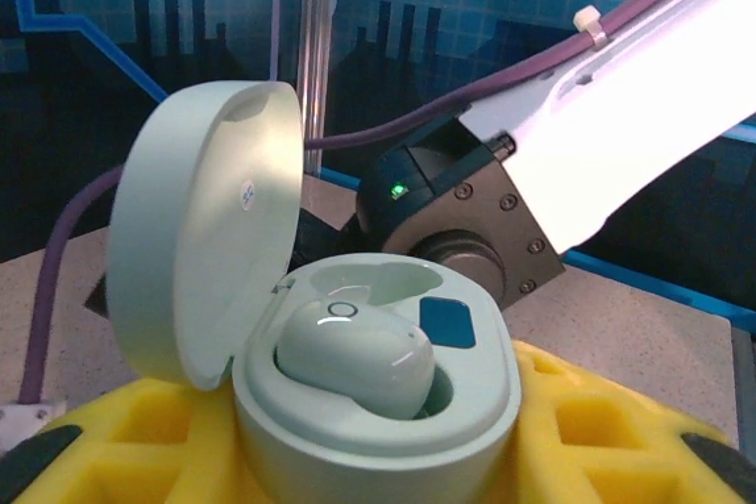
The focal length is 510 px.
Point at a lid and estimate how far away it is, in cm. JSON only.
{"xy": [206, 241], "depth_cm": 7.7}
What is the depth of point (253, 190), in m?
0.095
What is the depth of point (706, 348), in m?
0.543
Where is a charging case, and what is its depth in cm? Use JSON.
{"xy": [383, 452], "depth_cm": 6.1}
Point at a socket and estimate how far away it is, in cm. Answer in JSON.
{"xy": [406, 282], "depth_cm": 10.0}
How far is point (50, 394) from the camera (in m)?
0.404
